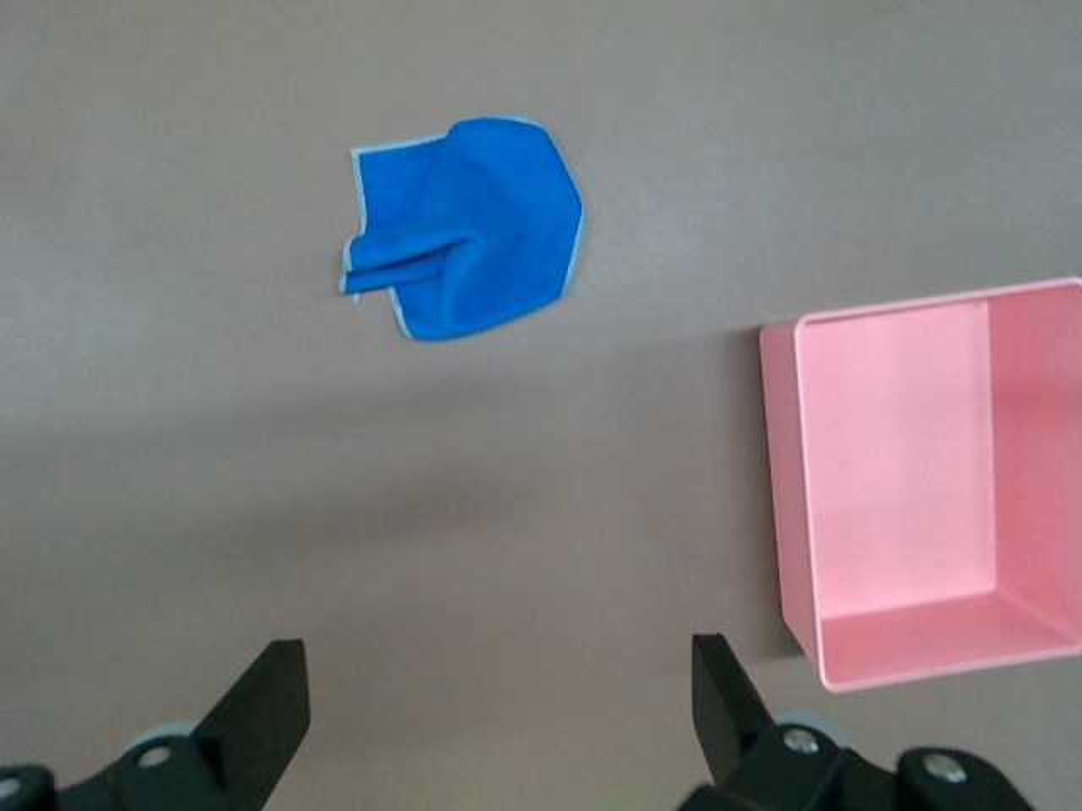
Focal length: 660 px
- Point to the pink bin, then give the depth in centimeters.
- (785, 490), 59 centimetres
